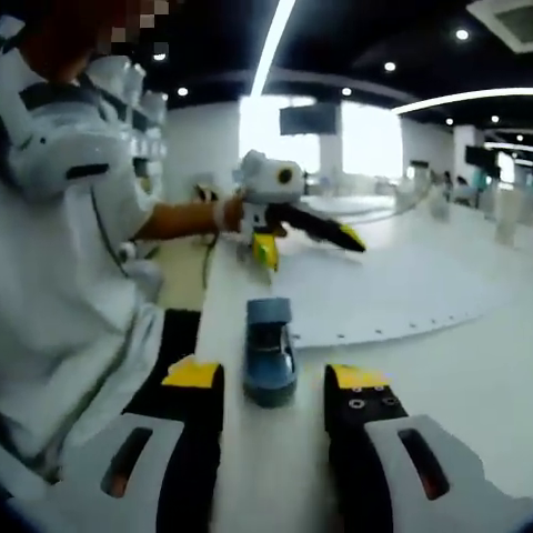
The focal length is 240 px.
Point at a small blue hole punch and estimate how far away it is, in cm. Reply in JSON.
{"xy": [270, 349], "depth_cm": 11.5}
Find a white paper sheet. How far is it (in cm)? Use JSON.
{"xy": [390, 294], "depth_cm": 20.8}
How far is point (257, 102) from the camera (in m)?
3.995
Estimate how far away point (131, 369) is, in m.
0.256
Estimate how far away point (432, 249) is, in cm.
32.3
